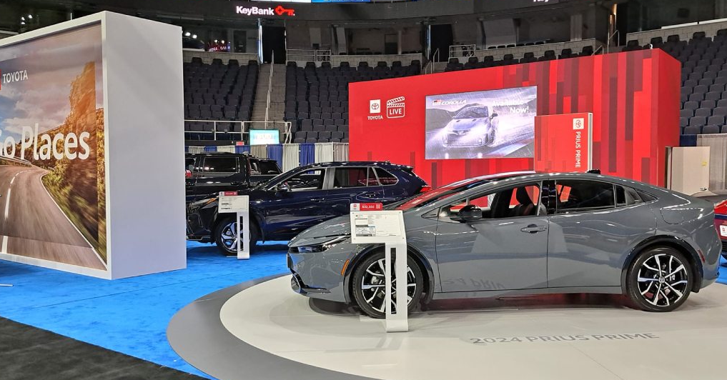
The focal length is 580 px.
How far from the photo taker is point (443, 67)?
2859 centimetres

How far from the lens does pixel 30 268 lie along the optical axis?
27.5 ft

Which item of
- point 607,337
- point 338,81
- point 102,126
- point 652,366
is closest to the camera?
point 652,366

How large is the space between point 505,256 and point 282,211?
4957 mm

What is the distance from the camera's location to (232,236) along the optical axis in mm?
9455

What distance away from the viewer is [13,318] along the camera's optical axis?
17.7 ft

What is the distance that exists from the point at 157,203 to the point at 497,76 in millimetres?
8406

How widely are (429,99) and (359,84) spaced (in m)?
2.51

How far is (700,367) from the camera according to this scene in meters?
3.68

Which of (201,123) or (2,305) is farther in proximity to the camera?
(201,123)

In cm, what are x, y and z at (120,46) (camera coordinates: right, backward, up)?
(-303, -742, 180)

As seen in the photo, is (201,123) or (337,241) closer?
(337,241)

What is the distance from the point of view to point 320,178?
9399mm

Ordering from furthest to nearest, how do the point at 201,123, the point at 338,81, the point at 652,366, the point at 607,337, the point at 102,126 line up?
the point at 338,81, the point at 201,123, the point at 102,126, the point at 607,337, the point at 652,366

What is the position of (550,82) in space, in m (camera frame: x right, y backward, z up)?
(4.03, -12.49, 2.32)

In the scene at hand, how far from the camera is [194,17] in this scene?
2944cm

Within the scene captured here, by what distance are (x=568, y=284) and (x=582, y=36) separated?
25.8m

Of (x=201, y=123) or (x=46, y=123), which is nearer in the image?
(x=46, y=123)

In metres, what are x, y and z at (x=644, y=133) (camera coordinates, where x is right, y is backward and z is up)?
(5.51, -11.27, 1.10)

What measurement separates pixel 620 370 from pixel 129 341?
139 inches

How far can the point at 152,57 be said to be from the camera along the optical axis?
25.7 ft

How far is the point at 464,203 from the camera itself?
5.28 m

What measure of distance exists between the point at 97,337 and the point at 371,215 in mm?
2368
